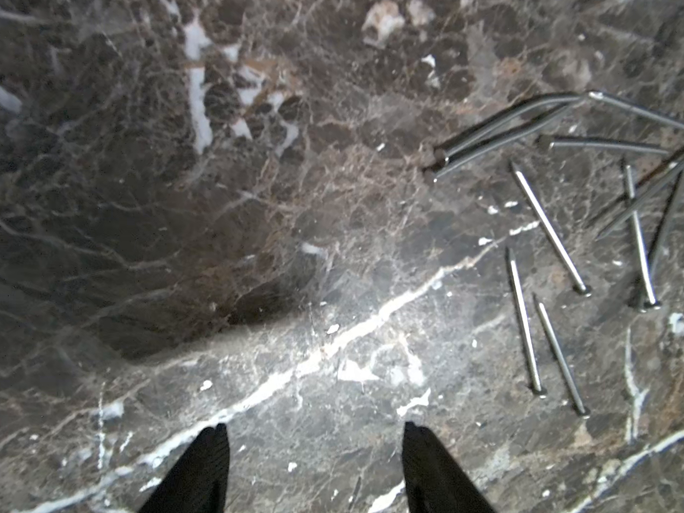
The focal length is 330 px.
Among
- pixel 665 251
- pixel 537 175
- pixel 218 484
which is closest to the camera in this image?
pixel 218 484

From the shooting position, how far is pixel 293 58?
0.381ft

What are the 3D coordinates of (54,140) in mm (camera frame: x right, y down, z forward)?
(-92, -35, 100)

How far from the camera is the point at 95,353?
115 millimetres

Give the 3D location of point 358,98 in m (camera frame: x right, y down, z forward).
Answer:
(0.006, -0.055, 0.125)

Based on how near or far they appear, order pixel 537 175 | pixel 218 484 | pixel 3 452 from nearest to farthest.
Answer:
pixel 218 484 → pixel 3 452 → pixel 537 175

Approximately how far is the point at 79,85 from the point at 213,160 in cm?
4.5

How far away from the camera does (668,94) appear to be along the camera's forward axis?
0.168 meters

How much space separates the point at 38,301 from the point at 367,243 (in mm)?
120

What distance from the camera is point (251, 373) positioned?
0.134m

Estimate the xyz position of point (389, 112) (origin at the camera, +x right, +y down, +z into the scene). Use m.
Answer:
(0.018, -0.052, 0.130)

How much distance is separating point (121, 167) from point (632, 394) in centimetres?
27.6

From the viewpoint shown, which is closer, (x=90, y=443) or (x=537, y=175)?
(x=90, y=443)

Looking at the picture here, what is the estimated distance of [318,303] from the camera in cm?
13.7

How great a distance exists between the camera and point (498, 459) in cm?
18.3

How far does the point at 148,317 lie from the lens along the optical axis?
118 millimetres

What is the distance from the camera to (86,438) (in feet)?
0.394

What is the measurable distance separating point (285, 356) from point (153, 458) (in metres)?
0.065

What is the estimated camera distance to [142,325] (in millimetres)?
118

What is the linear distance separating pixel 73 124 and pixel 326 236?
92 millimetres

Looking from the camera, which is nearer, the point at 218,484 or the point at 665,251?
the point at 218,484

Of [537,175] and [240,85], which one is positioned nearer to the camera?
[240,85]

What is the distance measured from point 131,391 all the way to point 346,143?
0.120 meters
